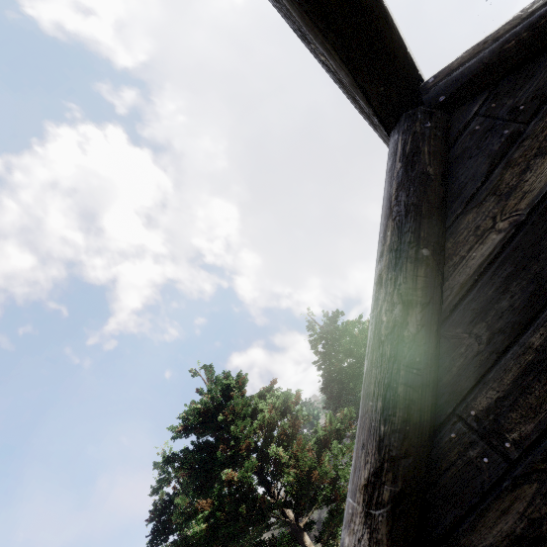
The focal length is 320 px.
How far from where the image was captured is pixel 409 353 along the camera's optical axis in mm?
1656

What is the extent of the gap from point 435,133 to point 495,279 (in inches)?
38.5

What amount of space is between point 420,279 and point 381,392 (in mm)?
652

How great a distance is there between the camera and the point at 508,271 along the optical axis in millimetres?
1614

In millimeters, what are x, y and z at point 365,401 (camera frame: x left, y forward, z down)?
(-520, 1768, 722)

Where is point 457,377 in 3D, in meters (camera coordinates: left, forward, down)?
(-0.95, 1.62, 0.54)

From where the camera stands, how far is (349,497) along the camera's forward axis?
5.55 ft

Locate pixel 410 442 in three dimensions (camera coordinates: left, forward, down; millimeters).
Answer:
(-676, 1545, 839)

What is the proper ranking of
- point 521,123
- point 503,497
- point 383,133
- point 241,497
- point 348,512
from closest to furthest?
point 503,497 < point 348,512 < point 521,123 < point 383,133 < point 241,497

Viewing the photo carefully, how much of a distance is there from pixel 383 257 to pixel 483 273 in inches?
20.5

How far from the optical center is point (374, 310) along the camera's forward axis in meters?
1.91

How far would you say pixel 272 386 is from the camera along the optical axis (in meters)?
9.39

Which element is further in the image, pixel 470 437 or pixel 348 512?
pixel 348 512

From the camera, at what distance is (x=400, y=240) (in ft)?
6.06

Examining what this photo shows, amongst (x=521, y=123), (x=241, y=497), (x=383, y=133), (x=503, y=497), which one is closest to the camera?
(x=503, y=497)

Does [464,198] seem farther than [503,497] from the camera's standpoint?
Yes

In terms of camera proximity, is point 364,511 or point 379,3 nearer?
point 364,511

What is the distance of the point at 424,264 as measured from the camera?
5.82ft

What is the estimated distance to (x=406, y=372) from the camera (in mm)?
1633

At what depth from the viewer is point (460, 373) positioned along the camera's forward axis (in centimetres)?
162

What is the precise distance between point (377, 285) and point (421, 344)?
0.44 m

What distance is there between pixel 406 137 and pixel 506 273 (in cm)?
102

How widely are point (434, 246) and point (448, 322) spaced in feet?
1.42
